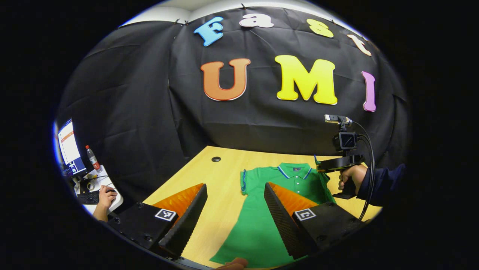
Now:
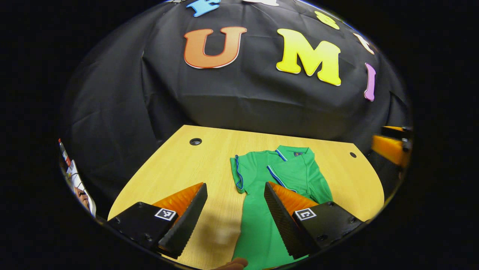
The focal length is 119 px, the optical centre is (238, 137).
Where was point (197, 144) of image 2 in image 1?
[217, 161]
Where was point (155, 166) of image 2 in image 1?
[184, 175]
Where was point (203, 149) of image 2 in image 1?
[221, 165]
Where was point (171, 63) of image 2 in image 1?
[194, 95]
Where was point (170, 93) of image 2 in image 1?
[195, 120]
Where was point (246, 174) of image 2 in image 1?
[250, 182]
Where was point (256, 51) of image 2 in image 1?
[259, 83]
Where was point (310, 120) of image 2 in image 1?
[310, 139]
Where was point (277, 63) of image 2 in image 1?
[278, 93]
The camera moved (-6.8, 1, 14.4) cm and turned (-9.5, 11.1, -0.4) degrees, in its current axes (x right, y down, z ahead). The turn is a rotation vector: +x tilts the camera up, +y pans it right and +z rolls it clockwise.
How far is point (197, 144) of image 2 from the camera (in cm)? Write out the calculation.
Match in image 1: (217, 161)
Lens distortion: small
Corrected for the turn = (217, 161) rotated by (9.5, -11.1, 0.4) degrees = (193, 141)
Disparity in x = 193 - 197 = -4 px, too small to triangulate
Estimated depth ~ 48.4 cm
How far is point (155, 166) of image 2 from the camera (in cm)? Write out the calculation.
Match in image 1: (184, 175)
Lens distortion: too large to triangulate
Estimated depth ~ 33.4 cm
